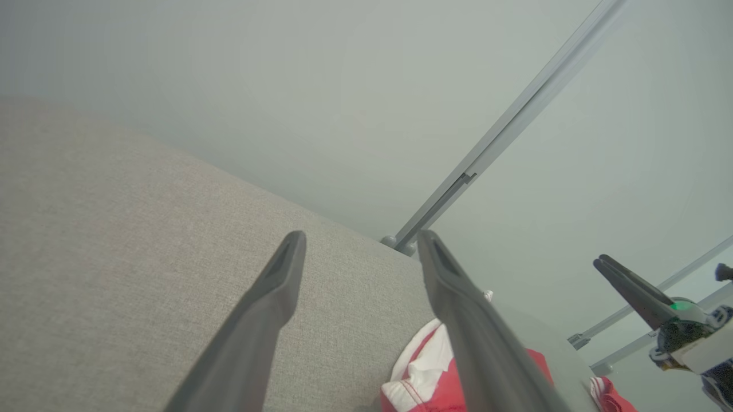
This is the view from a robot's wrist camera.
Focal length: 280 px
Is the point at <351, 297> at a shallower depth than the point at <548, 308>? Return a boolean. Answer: true
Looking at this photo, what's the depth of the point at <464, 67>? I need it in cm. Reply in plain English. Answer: The camera is 54.5 cm from the point at <464, 67>.
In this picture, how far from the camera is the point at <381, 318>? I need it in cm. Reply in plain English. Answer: Roughly 30.0 cm from the viewpoint.
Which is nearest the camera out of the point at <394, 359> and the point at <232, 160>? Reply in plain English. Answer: That's the point at <394, 359>.
